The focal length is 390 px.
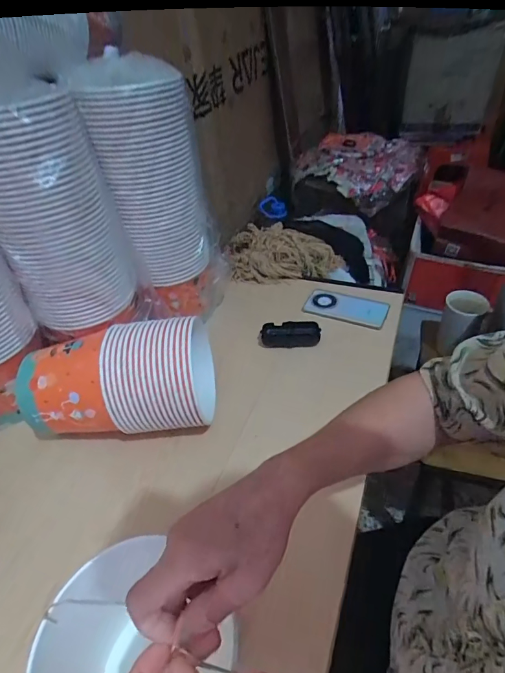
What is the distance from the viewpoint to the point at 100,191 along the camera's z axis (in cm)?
55.8

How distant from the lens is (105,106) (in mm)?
504

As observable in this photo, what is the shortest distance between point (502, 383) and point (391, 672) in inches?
11.57

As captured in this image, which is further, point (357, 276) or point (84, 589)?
point (357, 276)

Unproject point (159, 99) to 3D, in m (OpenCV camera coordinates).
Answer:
(-0.121, -0.309, 0.511)

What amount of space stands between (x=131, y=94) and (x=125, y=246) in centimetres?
21.5

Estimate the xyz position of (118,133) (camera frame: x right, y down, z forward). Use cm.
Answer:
(-18.2, -27.6, 53.2)

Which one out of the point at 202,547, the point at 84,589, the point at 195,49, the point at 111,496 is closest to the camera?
the point at 202,547

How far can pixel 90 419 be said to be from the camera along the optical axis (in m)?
0.55

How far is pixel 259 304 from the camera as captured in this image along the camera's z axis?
889 mm

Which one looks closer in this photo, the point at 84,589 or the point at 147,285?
the point at 84,589

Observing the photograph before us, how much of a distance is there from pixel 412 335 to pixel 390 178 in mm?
617

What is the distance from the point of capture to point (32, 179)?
0.47 m

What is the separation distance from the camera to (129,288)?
24.98 inches

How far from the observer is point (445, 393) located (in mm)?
369

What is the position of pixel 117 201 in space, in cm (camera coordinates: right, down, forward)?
(-20.4, -20.4, 59.1)

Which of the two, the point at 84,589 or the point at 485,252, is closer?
the point at 84,589

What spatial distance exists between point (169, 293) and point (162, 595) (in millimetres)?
513

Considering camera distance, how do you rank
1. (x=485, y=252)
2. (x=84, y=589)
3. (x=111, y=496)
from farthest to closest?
(x=485, y=252)
(x=111, y=496)
(x=84, y=589)

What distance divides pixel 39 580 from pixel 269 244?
2.463 ft

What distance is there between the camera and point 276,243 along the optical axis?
0.93 m

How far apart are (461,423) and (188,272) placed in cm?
49.4

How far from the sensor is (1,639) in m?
0.46
